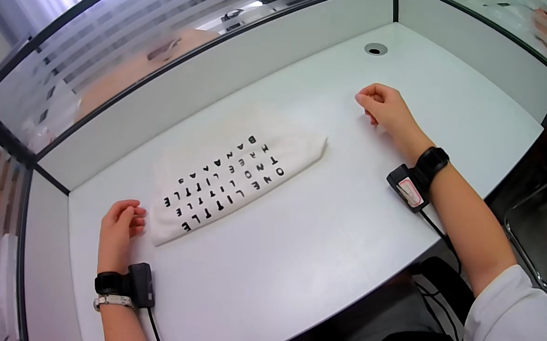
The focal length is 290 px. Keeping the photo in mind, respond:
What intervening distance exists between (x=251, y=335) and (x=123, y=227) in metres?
0.266

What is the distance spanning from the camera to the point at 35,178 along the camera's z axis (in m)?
0.465

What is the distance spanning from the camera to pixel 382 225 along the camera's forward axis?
38.6 cm

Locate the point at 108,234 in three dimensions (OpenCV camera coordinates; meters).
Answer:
(-0.267, 0.103, 0.404)

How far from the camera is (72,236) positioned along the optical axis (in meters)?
0.503

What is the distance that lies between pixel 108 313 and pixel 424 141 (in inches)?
20.65

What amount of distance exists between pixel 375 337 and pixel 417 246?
181mm

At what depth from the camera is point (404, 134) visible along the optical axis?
15.51 inches

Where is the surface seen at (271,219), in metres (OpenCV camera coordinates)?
(-0.003, 0.073, 0.423)

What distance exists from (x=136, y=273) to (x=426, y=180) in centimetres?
45.0

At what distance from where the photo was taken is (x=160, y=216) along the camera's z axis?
457 millimetres

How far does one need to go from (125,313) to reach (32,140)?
44.9 cm

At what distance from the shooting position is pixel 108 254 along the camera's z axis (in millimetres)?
381

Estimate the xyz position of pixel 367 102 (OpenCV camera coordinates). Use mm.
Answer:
(155, -111, 445)

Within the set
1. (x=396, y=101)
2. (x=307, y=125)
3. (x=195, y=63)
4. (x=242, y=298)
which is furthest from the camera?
(x=195, y=63)

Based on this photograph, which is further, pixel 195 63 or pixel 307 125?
pixel 195 63

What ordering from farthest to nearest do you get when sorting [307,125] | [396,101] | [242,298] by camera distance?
[307,125], [396,101], [242,298]

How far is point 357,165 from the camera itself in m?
0.448

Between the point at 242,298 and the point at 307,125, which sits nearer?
the point at 242,298

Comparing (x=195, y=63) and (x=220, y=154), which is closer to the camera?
(x=220, y=154)

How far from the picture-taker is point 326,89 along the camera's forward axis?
0.587 metres

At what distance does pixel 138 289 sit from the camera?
1.212 ft

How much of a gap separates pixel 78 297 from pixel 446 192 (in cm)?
65.3
